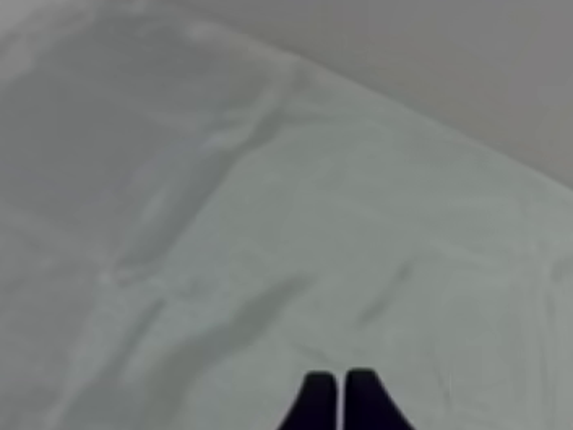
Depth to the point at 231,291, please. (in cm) about 39.4 centimetres
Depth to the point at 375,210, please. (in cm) about 50.5 centimetres
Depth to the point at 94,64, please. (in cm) about 56.1 centimetres
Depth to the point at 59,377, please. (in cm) about 31.2 centimetres
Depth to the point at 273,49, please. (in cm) about 66.8 centimetres
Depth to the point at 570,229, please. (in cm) about 58.3 centimetres
